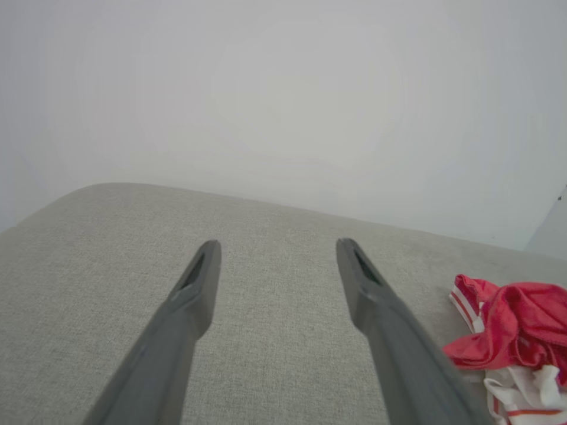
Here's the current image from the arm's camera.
How far is point (217, 153) from where the picture was taken?
0.652 meters
How far from the camera would you say the garment seen at (547, 330) is?
0.219 meters
Tell me the distance from the viewpoint to point (357, 178).
0.681 meters
